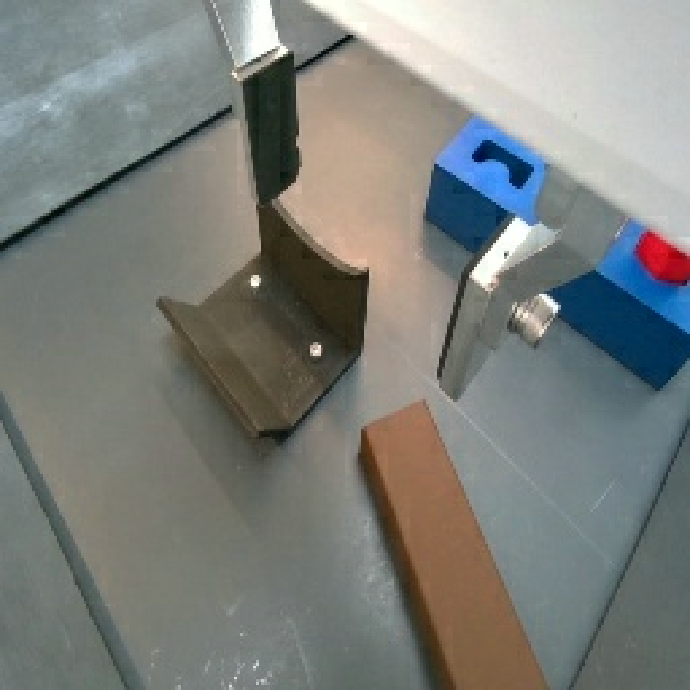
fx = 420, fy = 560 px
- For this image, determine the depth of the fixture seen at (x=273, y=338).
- Maybe 34.0 cm.
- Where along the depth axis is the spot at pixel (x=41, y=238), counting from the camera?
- Maybe 39.3 cm.
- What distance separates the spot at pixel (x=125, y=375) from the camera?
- Its depth is about 33.0 cm.
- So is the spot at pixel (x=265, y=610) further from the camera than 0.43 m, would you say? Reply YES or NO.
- NO.
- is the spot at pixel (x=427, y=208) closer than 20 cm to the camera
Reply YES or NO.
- NO.
